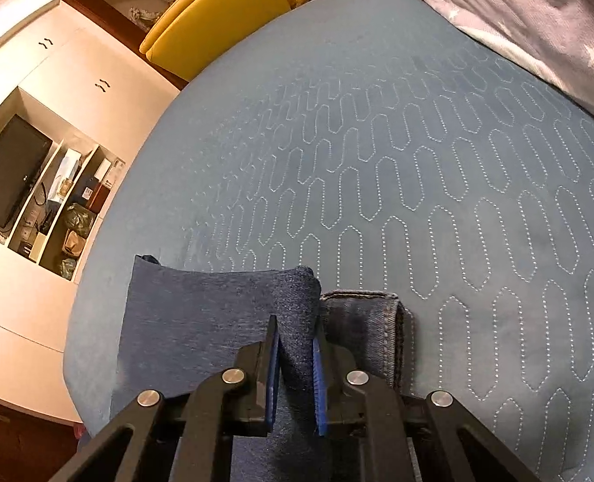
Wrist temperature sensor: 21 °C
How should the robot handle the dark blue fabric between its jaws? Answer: Grip the folded fabric firmly and lift it slowly so that it doesn't slip or come unfolded.
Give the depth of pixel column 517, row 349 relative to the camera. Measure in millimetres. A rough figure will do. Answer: Its depth is about 111 millimetres.
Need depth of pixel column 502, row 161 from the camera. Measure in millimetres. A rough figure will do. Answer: Depth: 166 millimetres.
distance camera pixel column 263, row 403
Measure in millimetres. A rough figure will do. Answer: It's about 67 millimetres away.
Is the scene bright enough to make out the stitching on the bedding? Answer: Yes, the scene is well lit and the pale stitching shows up clearly.
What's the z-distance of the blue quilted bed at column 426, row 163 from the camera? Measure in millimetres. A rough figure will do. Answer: About 208 millimetres from the camera.
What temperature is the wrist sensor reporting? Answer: 21 °C
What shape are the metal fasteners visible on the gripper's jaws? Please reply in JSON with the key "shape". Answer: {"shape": "round"}
